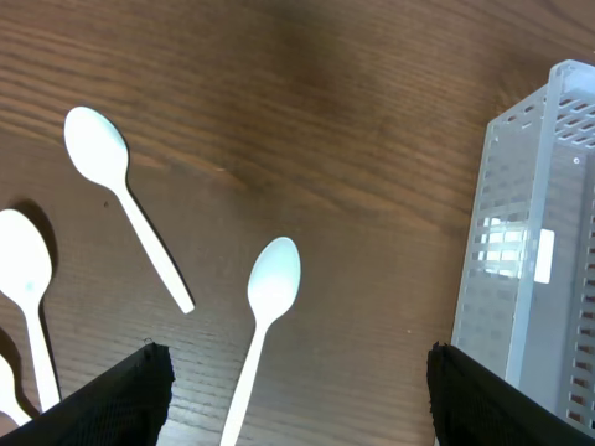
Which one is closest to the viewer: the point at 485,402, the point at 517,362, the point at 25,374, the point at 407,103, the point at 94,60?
the point at 485,402

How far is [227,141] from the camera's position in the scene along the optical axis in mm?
308

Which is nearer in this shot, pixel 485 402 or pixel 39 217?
pixel 485 402

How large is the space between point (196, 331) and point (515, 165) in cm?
26.1

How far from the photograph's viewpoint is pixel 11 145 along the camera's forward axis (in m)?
0.282

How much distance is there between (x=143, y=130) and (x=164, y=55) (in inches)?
2.41

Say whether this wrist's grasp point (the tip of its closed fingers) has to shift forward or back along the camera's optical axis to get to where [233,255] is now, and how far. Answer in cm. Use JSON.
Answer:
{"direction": "forward", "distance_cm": 20.7}

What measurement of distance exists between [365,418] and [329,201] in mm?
170

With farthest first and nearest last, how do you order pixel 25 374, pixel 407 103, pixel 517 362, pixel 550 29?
pixel 550 29
pixel 407 103
pixel 25 374
pixel 517 362

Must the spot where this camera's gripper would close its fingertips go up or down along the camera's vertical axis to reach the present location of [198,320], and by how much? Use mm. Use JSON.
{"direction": "down", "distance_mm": 37}

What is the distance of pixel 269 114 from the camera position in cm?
31.5

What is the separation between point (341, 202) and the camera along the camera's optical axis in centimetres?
31.9

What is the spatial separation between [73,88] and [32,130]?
42 millimetres

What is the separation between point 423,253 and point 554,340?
13.8cm

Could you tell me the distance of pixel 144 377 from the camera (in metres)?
0.082

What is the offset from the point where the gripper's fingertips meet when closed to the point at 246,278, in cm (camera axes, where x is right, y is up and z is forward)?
(-3.7, -0.7, 20.7)

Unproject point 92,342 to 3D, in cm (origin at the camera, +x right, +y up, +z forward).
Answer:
(-14.5, -8.4, 28.1)

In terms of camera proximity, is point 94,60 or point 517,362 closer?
point 517,362

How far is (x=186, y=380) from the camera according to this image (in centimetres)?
29.0

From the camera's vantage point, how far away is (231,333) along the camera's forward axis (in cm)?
29.8

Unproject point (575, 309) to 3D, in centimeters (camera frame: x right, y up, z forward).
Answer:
(23.6, -7.3, 33.9)

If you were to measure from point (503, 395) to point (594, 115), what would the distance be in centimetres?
32.1

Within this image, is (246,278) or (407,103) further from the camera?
(407,103)

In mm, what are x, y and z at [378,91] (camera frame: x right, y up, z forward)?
(67, 109, 332)

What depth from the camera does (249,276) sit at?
11.93 inches

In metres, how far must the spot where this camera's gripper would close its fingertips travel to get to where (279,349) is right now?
0.217

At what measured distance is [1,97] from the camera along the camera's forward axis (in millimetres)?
284
